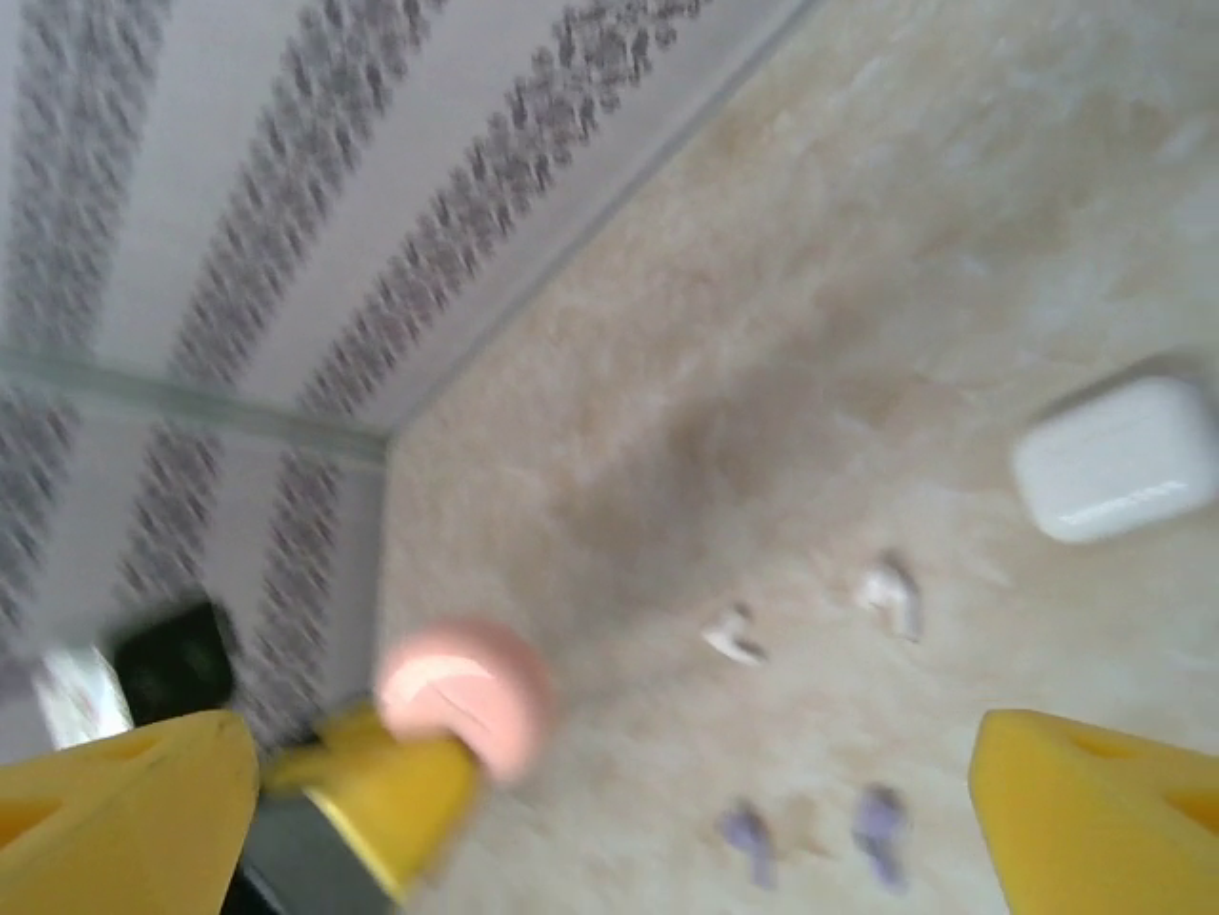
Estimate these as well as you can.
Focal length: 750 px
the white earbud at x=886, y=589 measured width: 3 centimetres.
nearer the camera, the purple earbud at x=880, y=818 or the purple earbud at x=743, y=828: The purple earbud at x=880, y=818.
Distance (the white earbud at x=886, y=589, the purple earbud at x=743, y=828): 13 centimetres.
